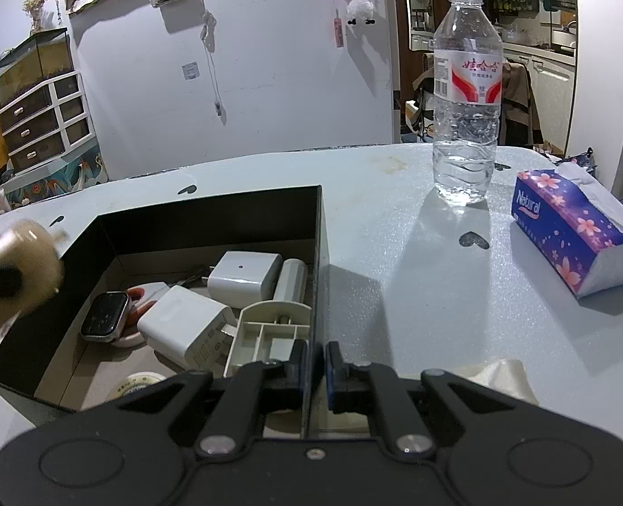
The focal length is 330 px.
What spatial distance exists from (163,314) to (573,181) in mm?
330

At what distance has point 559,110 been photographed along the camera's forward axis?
51.60 inches

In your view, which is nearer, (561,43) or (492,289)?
(492,289)

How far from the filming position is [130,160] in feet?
3.698

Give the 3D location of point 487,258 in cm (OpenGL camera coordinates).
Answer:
(14.1, -0.4, -24.2)

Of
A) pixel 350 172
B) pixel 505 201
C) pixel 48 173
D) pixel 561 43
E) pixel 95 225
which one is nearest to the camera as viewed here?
pixel 95 225

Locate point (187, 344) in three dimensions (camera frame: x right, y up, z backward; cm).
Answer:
(-6.9, -5.0, -17.2)

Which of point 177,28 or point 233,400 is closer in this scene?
point 233,400

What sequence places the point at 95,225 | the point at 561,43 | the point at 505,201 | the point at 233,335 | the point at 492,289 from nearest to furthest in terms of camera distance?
the point at 233,335
the point at 492,289
the point at 95,225
the point at 505,201
the point at 561,43

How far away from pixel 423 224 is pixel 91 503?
0.296 metres

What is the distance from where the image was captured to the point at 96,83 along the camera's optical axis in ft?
3.061

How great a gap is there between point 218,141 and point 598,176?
164.7cm

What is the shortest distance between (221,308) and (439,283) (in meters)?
0.150

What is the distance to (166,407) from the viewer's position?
0.202ft

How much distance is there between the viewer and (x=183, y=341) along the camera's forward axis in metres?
0.174

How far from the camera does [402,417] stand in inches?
2.38

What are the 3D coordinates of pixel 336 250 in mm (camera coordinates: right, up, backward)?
(21, 2, -272)

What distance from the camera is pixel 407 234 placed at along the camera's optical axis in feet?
0.916

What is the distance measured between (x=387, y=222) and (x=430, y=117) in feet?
2.851

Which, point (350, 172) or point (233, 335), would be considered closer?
point (233, 335)

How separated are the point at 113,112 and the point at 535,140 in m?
1.549

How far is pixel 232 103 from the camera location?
1016mm

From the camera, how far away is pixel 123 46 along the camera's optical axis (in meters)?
0.864
